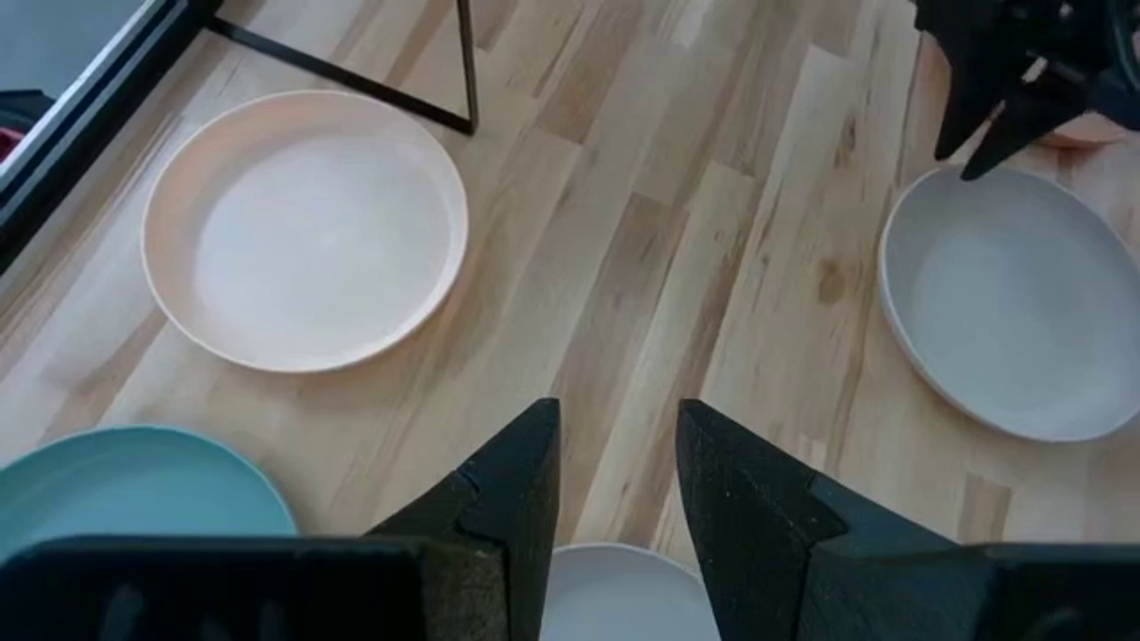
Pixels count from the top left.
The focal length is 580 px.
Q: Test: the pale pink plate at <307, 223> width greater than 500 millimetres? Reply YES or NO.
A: NO.
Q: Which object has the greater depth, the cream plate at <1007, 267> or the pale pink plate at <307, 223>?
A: The cream plate.
